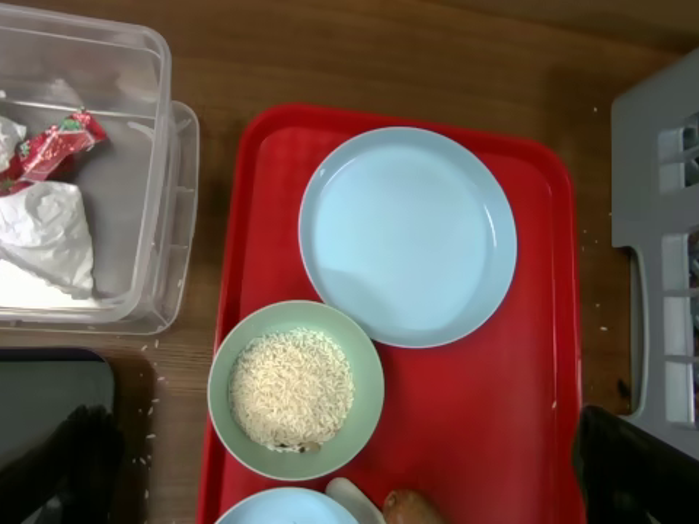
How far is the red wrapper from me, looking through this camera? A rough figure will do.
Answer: 35 cm
